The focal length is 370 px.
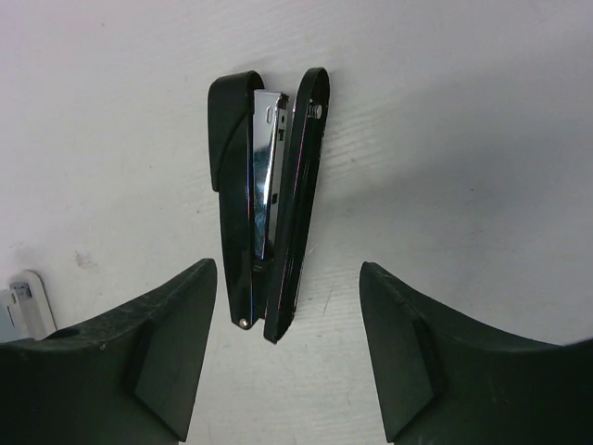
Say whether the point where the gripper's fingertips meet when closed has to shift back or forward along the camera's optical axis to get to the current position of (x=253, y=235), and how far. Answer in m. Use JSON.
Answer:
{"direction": "forward", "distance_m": 0.058}

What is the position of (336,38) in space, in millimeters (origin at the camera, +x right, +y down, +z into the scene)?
(23, -100, 198)

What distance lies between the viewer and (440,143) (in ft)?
0.642

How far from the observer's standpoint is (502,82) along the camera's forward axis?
0.600ft

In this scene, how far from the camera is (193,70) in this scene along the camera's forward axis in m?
0.221

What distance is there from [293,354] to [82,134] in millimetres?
208

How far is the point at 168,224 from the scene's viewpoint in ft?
0.810

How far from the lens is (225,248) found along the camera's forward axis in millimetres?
213

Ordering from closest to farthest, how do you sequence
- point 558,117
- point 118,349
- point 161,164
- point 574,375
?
1. point 574,375
2. point 118,349
3. point 558,117
4. point 161,164

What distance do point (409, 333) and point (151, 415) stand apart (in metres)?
0.062

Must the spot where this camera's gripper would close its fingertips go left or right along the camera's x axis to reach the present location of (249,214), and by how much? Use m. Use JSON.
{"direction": "left", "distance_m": 0.022}

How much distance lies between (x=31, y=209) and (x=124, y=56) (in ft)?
0.459

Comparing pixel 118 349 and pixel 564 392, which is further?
pixel 118 349

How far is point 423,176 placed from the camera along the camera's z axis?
20.1 centimetres

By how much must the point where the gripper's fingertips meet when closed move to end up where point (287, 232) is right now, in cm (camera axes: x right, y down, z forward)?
(-0.1, -1.3, 4.8)

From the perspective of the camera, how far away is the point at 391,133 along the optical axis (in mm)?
201

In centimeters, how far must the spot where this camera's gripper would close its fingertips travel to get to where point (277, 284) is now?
5.8

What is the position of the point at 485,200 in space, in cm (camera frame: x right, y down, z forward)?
(10.3, -1.1, 19.6)

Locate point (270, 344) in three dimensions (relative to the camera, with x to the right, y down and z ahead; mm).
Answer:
(-17, 83, 246)

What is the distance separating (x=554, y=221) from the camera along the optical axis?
189mm

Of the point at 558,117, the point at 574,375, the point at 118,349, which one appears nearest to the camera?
the point at 574,375

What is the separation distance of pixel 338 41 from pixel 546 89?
10.8 centimetres

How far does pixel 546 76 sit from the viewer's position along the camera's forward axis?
0.178 meters

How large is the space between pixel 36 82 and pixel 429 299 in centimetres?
28.8

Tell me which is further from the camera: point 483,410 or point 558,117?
point 558,117

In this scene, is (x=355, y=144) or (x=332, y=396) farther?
(x=332, y=396)

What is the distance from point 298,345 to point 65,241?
0.190 metres
